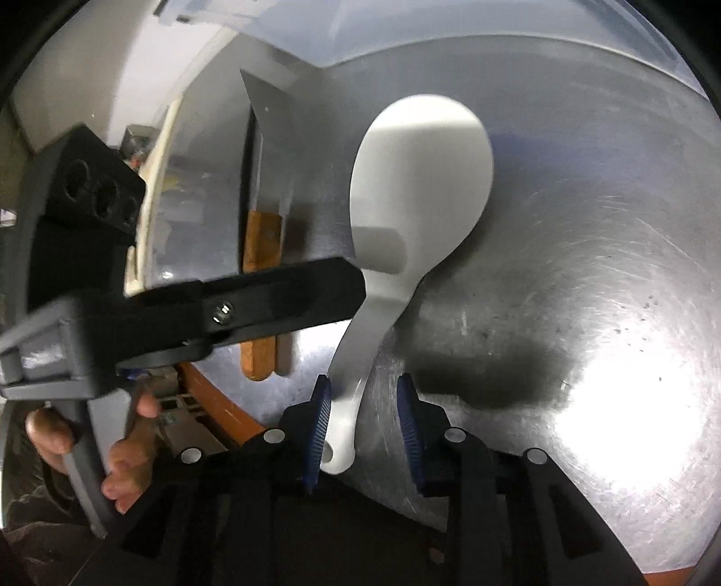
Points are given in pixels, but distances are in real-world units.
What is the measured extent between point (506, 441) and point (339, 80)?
22.4 cm

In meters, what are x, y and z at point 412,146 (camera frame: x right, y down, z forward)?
(0.024, -0.076, 0.110)

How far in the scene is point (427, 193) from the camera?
11.0 cm

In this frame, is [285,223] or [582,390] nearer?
[582,390]

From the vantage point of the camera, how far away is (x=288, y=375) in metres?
0.181

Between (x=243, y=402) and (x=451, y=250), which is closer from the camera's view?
(x=451, y=250)

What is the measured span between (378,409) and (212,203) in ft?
0.831

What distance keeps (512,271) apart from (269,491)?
0.355 feet

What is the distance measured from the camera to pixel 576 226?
7.7 centimetres

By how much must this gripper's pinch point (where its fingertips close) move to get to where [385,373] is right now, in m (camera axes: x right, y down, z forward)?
(0.011, -0.006, 0.006)

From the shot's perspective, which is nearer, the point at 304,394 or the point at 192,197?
the point at 304,394

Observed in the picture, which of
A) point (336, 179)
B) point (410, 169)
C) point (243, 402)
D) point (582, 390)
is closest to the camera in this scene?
point (582, 390)

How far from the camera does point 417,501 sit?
0.127 m

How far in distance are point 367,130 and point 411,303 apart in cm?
9.7

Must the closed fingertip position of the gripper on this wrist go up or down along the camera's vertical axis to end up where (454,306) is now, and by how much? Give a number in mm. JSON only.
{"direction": "up", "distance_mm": 39}

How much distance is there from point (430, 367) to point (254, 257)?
0.121 meters

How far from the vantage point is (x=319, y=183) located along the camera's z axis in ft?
0.494

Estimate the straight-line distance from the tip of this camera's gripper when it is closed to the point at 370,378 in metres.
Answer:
0.013

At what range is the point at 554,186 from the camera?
80 mm

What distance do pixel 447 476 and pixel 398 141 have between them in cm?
13.5

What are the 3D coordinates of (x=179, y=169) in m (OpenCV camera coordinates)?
(-0.293, -0.230, 0.330)

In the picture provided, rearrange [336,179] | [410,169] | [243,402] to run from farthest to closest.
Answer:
[243,402] → [336,179] → [410,169]

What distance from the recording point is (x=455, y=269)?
0.110m

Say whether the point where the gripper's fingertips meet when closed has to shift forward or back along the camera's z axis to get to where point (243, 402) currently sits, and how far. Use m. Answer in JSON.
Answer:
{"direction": "forward", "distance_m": 0.098}

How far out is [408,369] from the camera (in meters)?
0.127

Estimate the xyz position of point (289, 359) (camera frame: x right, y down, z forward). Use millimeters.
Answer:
(-47, 31, 178)

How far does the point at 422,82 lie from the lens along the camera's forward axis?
0.104m
